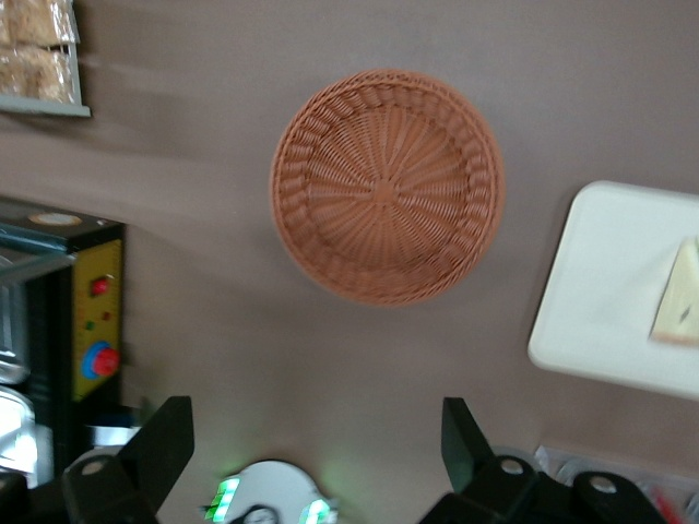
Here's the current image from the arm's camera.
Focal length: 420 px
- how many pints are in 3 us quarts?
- 6 pints
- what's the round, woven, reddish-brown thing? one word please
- basket
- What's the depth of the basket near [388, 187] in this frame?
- 57.1 centimetres
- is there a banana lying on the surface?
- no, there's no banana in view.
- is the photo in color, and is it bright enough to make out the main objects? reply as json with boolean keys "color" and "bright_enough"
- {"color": true, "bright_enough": true}
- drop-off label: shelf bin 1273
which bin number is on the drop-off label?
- bin 1273
